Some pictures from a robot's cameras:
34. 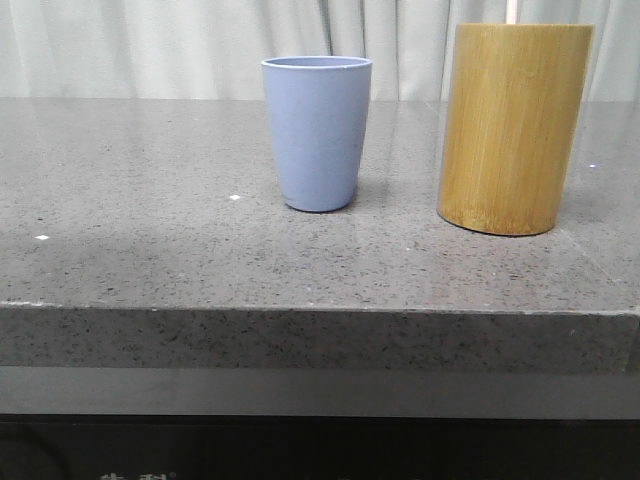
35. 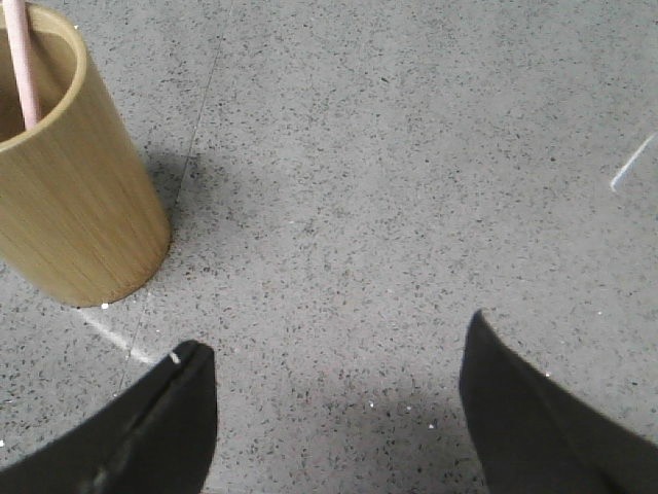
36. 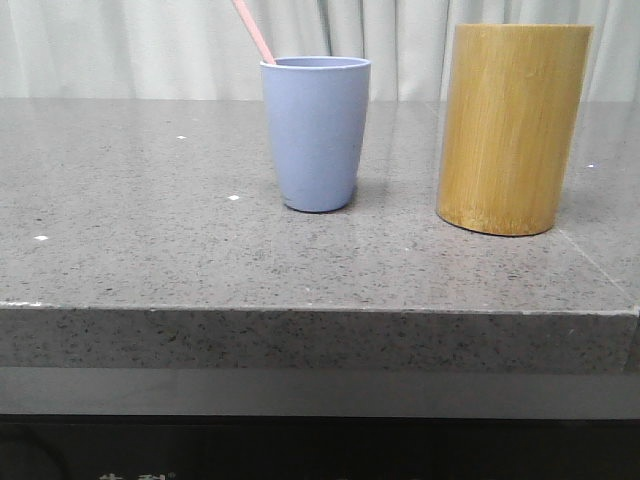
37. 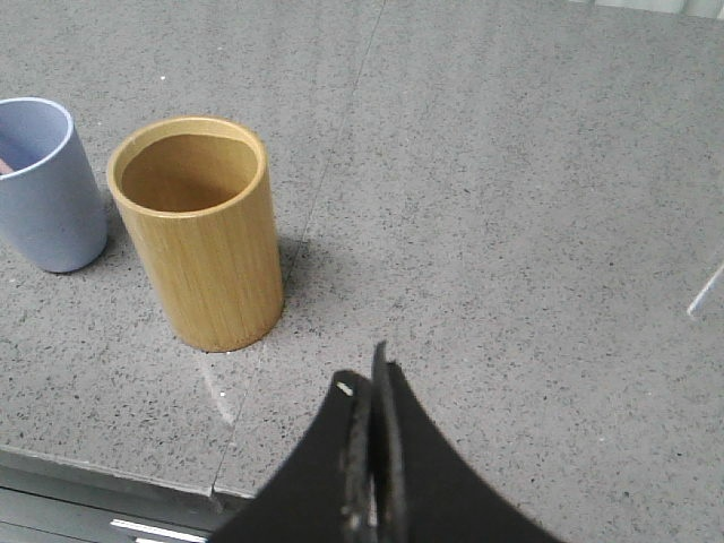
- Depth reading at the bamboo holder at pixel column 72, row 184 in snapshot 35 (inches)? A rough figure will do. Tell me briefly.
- 8 inches or so.
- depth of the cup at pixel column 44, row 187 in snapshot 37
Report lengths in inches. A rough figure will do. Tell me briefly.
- Somewhere near 13 inches.
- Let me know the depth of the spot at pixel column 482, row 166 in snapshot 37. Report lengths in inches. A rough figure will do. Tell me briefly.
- It's about 19 inches away.
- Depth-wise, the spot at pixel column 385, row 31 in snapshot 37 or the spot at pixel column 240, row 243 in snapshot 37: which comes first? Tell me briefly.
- The spot at pixel column 240, row 243 in snapshot 37, it seems.
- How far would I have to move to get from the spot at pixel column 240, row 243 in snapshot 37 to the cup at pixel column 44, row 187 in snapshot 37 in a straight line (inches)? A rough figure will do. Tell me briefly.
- Straight line: 5 inches.
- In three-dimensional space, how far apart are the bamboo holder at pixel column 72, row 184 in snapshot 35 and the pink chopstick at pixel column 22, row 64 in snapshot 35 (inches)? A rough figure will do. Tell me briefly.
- Roughly 2 inches in a straight line.
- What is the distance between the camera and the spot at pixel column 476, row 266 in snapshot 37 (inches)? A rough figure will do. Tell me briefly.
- It's roughly 17 inches from the lens.
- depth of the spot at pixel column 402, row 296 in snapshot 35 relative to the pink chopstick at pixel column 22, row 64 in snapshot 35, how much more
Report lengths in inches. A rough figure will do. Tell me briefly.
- The gap is 3 inches.
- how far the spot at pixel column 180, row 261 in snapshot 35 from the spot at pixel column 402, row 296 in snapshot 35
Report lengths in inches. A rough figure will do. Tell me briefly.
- Around 5 inches, point to point.
